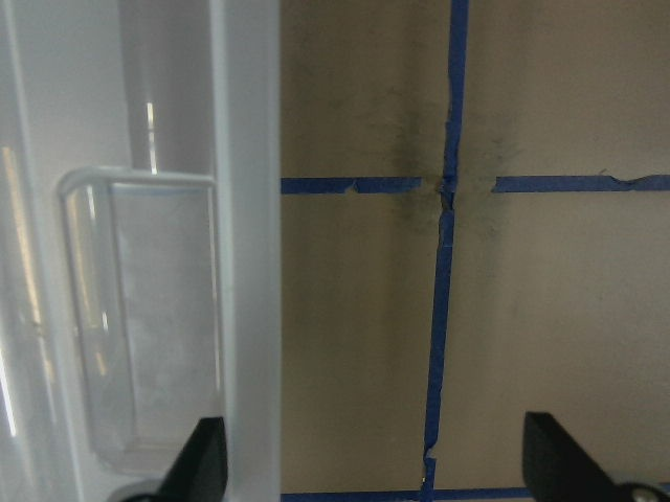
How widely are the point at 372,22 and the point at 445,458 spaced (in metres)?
0.31

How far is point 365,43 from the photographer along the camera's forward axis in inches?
10.95

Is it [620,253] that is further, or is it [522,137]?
[620,253]

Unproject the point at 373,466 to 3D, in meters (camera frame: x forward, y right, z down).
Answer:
(0.363, 0.024, 0.165)

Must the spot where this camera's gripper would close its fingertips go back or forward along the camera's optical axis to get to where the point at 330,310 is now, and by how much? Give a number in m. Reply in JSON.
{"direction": "forward", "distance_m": 0.165}

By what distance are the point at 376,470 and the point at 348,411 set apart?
0.185ft

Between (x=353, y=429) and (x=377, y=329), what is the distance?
81mm

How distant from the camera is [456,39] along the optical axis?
0.28 meters

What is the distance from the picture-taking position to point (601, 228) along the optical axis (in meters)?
0.31

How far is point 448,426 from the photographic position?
35.5cm

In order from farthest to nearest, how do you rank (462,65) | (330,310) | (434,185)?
(330,310)
(434,185)
(462,65)

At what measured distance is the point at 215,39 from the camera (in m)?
0.27

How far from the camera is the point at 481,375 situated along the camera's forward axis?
34.3cm

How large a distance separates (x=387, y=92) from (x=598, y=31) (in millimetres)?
126

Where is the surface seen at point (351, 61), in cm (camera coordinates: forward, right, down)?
(28.1, 0.6, -10.8)

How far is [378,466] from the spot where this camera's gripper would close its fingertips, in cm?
23.0

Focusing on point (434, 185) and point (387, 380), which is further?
point (387, 380)

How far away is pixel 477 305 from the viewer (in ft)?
1.07

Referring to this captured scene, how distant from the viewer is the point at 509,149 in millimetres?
298

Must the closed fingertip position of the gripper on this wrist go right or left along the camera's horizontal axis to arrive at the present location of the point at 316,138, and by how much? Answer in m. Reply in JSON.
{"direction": "left", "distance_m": 0.026}

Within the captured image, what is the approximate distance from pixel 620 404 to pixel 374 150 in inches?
10.27

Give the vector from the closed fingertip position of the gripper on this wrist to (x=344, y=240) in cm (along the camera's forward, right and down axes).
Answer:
(15.2, -0.9, -6.5)

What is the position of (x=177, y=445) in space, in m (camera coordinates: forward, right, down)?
(0.291, -0.099, 0.119)

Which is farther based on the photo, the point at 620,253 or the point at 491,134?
the point at 620,253

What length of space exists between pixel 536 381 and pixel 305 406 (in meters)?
0.17

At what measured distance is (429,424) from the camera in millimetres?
354

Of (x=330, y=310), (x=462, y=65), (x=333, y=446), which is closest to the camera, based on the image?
(x=462, y=65)
